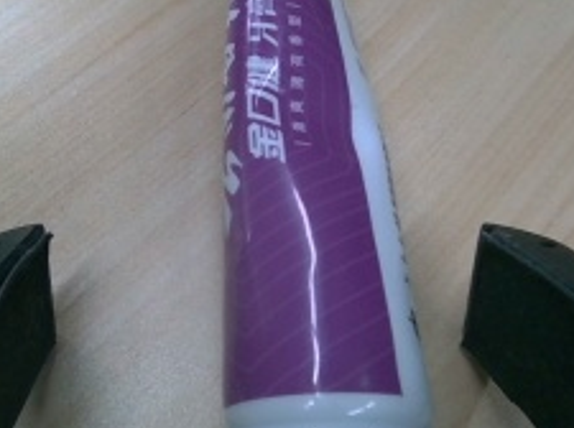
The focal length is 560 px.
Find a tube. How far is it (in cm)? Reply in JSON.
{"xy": [327, 416], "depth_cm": 7.0}
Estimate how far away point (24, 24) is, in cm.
14.4
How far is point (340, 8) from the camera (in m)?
0.110
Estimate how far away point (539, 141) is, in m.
0.125
